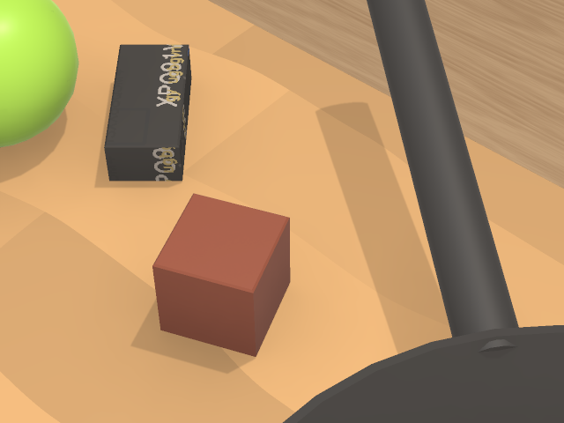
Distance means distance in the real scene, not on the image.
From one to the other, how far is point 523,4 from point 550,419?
161.3 cm

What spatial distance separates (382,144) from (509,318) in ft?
0.454

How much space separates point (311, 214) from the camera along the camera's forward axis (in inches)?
19.41

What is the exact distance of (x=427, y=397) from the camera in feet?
1.292

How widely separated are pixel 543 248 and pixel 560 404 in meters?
0.092

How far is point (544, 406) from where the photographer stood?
0.402 m

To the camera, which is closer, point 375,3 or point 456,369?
point 456,369

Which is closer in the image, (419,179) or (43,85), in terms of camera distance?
(419,179)

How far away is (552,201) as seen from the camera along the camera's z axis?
0.497 meters

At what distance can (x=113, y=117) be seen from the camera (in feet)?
1.650

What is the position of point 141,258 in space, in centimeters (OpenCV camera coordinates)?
(-5.4, 1.8, 47.8)

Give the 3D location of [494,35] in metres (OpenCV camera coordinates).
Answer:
(0.321, -0.265, 1.890)

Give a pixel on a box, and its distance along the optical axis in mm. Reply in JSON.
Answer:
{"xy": [149, 114], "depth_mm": 504}

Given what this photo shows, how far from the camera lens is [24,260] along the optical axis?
1.568 ft

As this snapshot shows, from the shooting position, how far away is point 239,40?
568 millimetres

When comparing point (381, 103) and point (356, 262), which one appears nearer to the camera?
point (356, 262)

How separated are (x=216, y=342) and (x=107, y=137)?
101 millimetres

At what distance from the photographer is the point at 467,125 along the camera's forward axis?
69.05 inches
